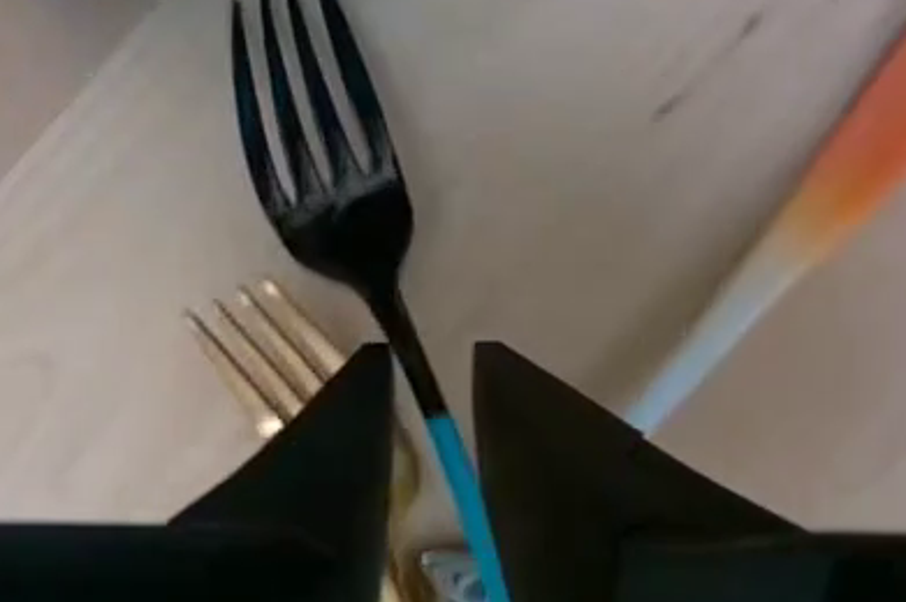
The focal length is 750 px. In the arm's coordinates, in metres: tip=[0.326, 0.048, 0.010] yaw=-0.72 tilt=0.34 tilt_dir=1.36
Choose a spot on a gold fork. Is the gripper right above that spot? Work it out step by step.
Gold fork: at (272, 353)
Spot straight below the gripper: (438, 346)
Error right in the picture ≈ -0.030 m
Error up in the picture ≈ -0.002 m
Picture right, in the arm's axes = (cos(yaw), sin(yaw)) = (cos(-0.72), sin(-0.72)) = (0.752, -0.659)
Picture up, in the arm's axes = (-sin(yaw), cos(yaw)) = (0.659, 0.752)
Move = error right × picture right + error up × picture up = -0.030 × (0.752, -0.659) + (-0.002) × (0.659, 0.752) = (-0.024, 0.018) m
Goal = tip + move = (0.326, 0.048) + (-0.024, 0.018) = (0.302, 0.066) m
Distance to move = √((-0.024)² + 0.018²) = 0.030 m
Lined up (within 0.02 m)? 0.030 ≥ 0.02, so no
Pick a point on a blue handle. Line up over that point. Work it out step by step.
Blue handle: at (453, 454)
Spot straight below the gripper: (438, 346)
Error right in the picture ≈ 0.002 m
Error up in the picture ≈ -0.018 m
Picture right, in the arm's axes = (cos(yaw), sin(yaw)) = (cos(-0.72), sin(-0.72)) = (0.752, -0.659)
Picture up, in the arm's axes = (-sin(yaw), cos(yaw)) = (0.659, 0.752)
Move = error right × picture right + error up × picture up = 0.002 × (0.752, -0.659) + (-0.018) × (0.659, 0.752) = (-0.010, -0.015) m
Goal = tip + move = (0.326, 0.048) + (-0.010, -0.015) = (0.316, 0.033) m
Distance to move = √((-0.010)² + (-0.015)²) = 0.018 m
Lined up already (within 0.02 m)? 0.018 < 0.02, so yes
